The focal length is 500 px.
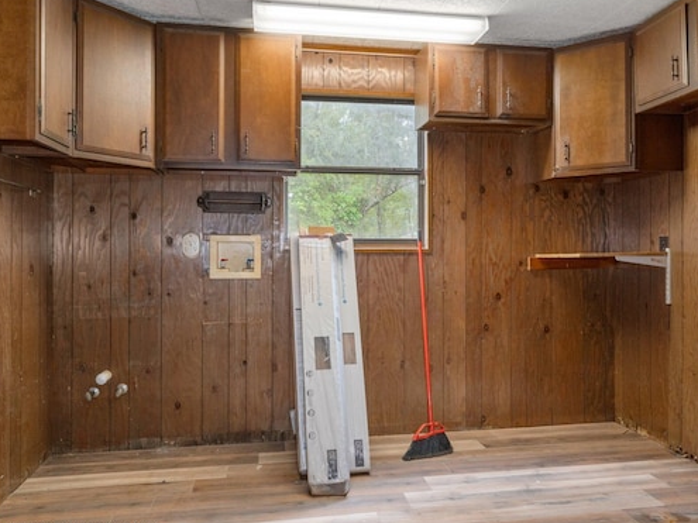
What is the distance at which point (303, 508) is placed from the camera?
2.35m

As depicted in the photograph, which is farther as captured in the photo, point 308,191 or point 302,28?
point 308,191

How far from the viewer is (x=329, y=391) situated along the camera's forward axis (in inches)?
102

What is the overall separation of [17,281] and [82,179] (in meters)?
0.75

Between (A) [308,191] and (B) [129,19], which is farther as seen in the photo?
(A) [308,191]

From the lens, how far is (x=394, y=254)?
129 inches

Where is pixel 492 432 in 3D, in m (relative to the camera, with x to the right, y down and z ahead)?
(0.96, 1.13, 3.32)

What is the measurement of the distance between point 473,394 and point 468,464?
605 millimetres

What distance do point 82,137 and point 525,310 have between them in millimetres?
2838

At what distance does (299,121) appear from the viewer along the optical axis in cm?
291

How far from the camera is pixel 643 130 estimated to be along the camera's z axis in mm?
2842

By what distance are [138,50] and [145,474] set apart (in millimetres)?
2280

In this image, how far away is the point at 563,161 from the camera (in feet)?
9.97

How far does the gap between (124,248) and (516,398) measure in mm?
2714

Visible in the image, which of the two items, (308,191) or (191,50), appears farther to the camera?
(308,191)

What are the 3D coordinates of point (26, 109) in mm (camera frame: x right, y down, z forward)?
(-1322, -624, 2055)

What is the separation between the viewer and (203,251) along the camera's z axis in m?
3.13

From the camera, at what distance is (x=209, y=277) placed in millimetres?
3135

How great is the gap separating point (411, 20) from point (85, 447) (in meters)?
3.08

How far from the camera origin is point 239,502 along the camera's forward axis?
240 cm

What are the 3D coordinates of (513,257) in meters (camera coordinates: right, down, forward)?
(1.12, -0.03, 3.39)
